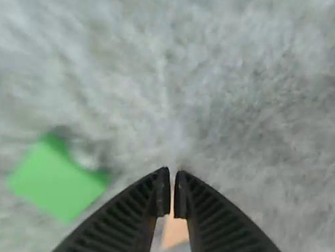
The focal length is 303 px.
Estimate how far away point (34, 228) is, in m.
0.16
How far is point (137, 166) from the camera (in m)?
0.14
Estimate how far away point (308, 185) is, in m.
0.15
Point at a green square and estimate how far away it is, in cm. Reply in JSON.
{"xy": [53, 180], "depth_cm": 13.9}
